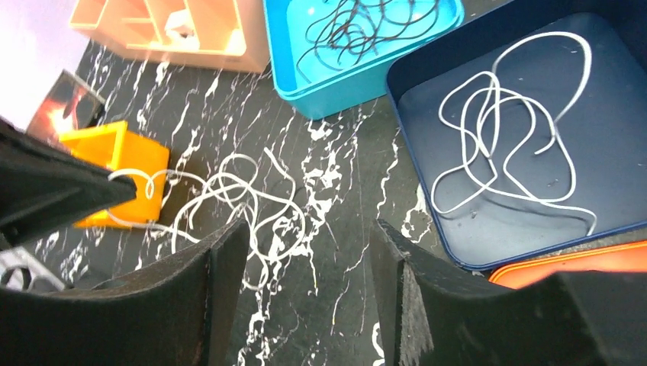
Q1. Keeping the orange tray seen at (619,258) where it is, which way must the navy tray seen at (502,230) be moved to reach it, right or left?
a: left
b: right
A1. b

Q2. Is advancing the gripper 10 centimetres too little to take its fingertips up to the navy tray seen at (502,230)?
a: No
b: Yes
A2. a

